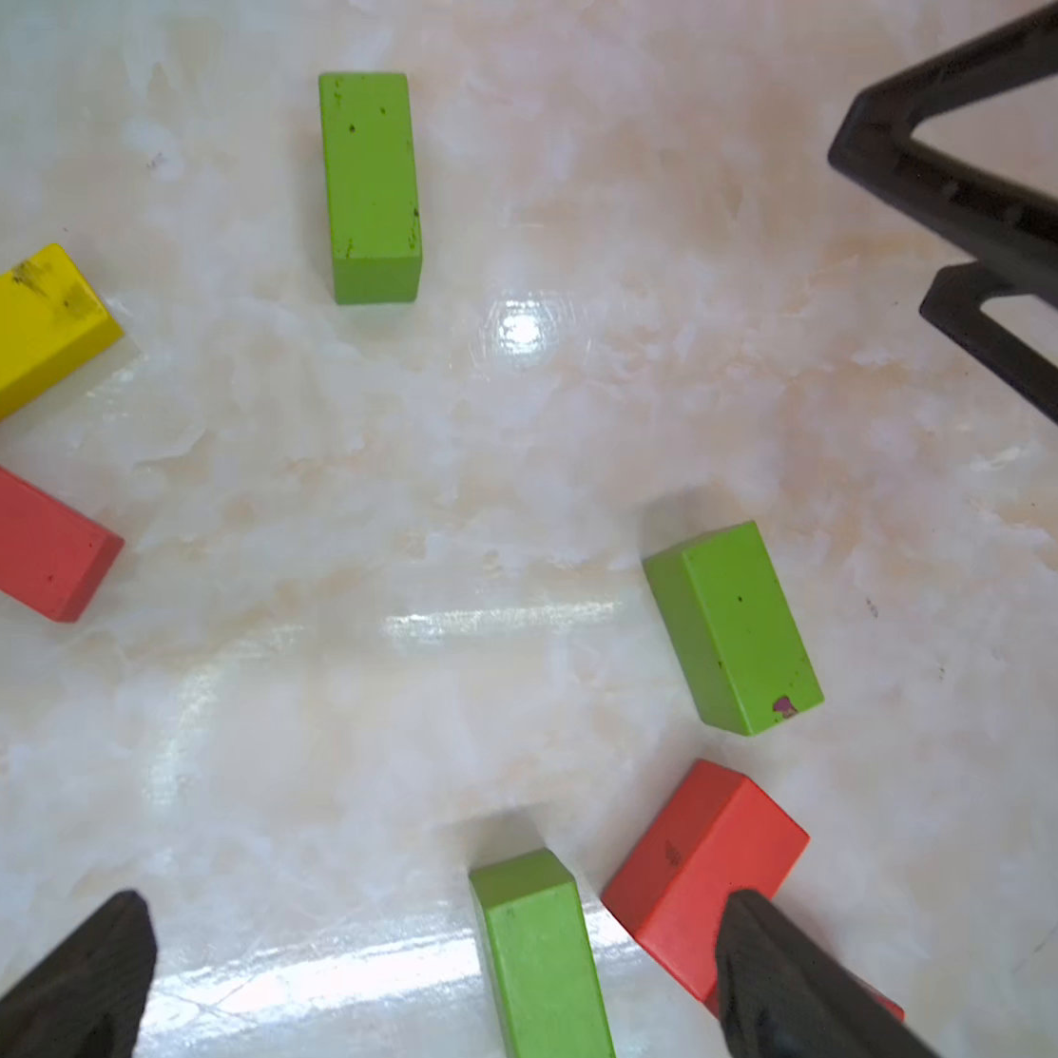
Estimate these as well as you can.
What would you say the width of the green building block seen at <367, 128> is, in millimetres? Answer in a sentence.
Width-wise, the green building block seen at <367, 128> comes in at 28 mm.
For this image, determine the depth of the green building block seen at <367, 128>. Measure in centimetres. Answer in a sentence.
The distance from the camera to the green building block seen at <367, 128> is 20.7 cm.
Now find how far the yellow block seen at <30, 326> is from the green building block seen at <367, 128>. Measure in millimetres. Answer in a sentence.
The Euclidean distance from the green building block seen at <367, 128> to the yellow block seen at <30, 326> measures 123 mm.
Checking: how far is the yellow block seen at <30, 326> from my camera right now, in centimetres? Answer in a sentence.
In this image, the depth of the yellow block seen at <30, 326> is roughly 20.3 cm.
